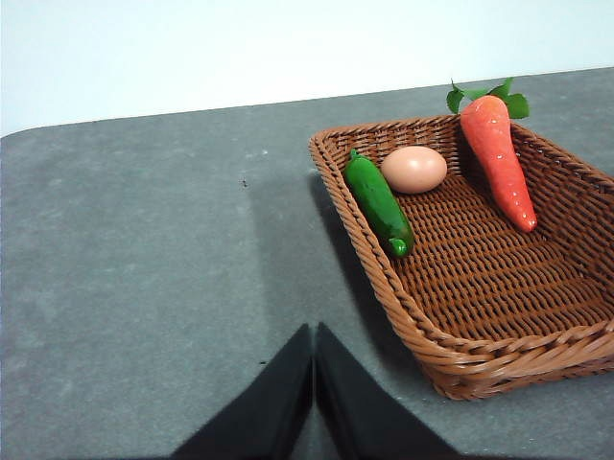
| the dark-brown wicker basket at (499, 298) distance to camera | 29.0 centimeters. |
| the point at (50, 345) distance to camera | 29.1 centimeters. |
| the tan egg at (413, 170) distance to camera | 38.8 centimeters. |
| the green cucumber at (379, 203) distance to camera | 34.7 centimeters. |
| the red-orange carrot at (499, 158) distance to camera | 37.6 centimeters. |
